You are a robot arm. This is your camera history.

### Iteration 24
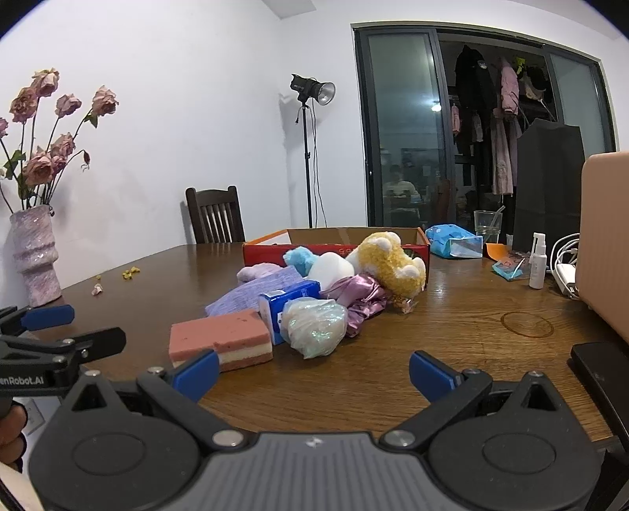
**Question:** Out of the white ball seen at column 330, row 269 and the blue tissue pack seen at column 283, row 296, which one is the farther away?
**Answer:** The white ball.

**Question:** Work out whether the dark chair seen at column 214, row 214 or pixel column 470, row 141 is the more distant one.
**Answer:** Pixel column 470, row 141.


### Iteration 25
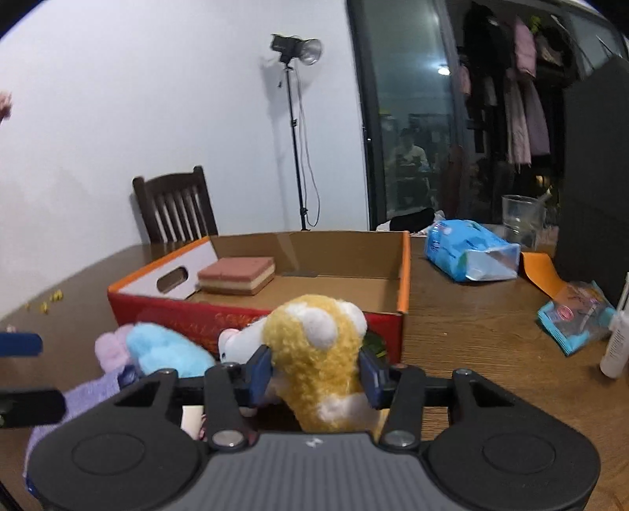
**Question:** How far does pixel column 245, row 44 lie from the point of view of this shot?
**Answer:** Roughly 1.310 m.

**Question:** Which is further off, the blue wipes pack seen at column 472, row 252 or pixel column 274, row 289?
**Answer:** Pixel column 274, row 289.

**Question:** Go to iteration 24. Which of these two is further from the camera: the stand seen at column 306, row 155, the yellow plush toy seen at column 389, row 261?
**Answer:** The stand.

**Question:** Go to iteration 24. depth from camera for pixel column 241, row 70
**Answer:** Roughly 1.374 m.

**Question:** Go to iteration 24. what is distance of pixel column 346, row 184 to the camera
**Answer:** Roughly 2.045 m.

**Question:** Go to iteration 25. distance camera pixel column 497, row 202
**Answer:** Roughly 2.701 m.

